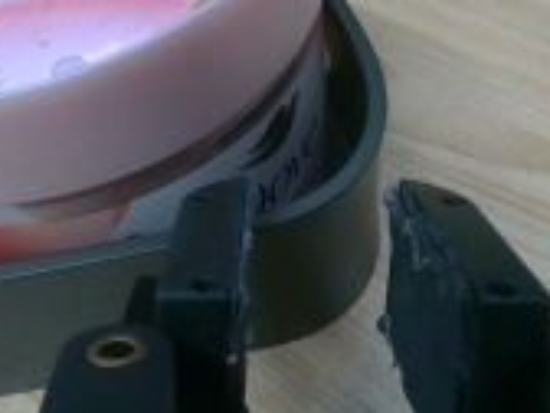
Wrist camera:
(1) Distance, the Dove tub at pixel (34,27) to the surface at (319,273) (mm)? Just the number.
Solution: 61
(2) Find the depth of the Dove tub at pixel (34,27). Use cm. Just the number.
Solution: 9.0
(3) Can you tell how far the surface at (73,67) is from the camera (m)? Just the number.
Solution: 0.085
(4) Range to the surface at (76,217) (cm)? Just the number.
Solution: 10.2
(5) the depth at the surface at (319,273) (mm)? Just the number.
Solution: 122
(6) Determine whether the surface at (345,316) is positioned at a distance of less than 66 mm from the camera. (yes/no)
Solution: no
